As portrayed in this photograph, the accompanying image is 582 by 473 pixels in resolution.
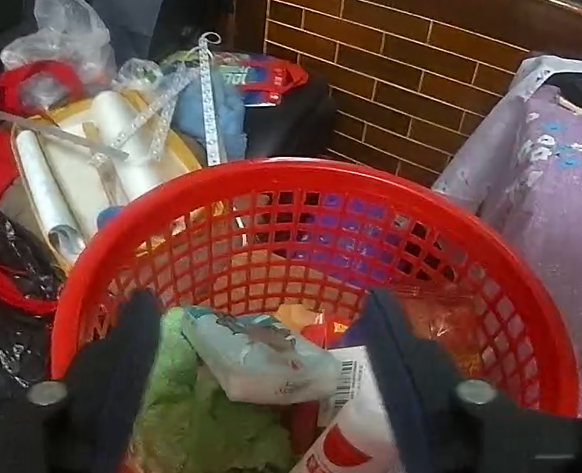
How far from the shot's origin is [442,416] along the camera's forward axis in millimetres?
80

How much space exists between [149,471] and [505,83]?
0.875m

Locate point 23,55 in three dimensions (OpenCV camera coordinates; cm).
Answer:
(-46.9, -30.6, 70.4)

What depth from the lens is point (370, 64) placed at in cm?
94.6

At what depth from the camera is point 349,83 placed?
39.31 inches

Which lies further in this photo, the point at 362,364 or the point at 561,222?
the point at 561,222

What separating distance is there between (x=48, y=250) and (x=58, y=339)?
0.507 metres

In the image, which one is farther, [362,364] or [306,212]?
[306,212]

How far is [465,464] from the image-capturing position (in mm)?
69

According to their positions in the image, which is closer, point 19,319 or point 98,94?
point 19,319

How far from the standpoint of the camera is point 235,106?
0.834m

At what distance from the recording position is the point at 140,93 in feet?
2.557

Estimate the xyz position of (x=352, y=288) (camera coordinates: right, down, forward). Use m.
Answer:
(0.035, 0.030, 0.274)

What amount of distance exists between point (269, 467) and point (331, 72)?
948 millimetres

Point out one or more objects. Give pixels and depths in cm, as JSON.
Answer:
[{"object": "brick-faced counter", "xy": [423, 75], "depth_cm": 89.5}, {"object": "red plastic basket", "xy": [423, 200], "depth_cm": 24.2}]

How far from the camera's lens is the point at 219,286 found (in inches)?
10.56

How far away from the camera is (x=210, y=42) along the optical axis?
1024 mm

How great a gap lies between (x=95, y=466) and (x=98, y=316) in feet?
0.376
